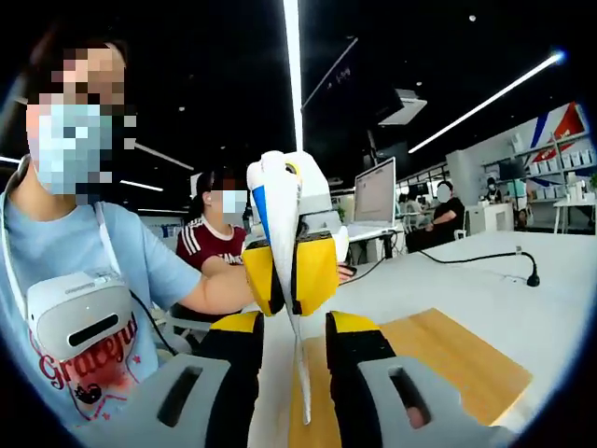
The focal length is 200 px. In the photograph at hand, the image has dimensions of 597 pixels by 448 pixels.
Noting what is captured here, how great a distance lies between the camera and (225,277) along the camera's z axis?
0.406 m

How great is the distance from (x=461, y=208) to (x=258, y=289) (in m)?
2.530

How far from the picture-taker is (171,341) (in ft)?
1.203

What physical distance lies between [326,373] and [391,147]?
82.71 inches

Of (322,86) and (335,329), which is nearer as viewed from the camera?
(335,329)

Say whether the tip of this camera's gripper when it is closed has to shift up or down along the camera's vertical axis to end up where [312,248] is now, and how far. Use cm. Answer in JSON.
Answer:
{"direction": "up", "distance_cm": 4.4}

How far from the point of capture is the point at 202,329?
561 millimetres

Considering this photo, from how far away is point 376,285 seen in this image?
446 millimetres

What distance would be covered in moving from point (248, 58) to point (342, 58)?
1.935m

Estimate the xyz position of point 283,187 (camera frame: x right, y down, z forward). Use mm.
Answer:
(-5, -16, 81)

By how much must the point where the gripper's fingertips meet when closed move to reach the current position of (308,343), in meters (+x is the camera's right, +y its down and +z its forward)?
(0.005, 0.093, 0.090)

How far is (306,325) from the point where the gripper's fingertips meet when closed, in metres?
0.224

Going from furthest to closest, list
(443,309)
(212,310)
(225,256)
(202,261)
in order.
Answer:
(225,256) → (202,261) → (212,310) → (443,309)

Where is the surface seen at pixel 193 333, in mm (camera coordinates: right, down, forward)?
(-418, 446, 645)

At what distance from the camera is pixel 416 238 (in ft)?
6.405

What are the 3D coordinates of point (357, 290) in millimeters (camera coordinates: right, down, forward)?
(148, 156, 436)

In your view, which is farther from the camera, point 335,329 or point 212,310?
point 212,310

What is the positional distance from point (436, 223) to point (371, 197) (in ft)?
5.555

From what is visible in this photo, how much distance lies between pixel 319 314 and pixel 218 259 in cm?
38.6

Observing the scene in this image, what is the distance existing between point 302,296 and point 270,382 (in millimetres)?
189

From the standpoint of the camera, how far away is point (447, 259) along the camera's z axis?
481 mm

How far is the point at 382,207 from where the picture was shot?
65.3cm

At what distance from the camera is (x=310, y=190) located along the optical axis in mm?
176

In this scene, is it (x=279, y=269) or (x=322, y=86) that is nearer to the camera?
(x=279, y=269)

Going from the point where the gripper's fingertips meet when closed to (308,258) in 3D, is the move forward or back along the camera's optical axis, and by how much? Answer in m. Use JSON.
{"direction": "back", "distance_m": 0.039}

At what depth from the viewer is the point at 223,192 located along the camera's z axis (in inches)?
27.58

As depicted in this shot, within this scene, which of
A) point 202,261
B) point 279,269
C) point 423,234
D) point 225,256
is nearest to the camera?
point 279,269
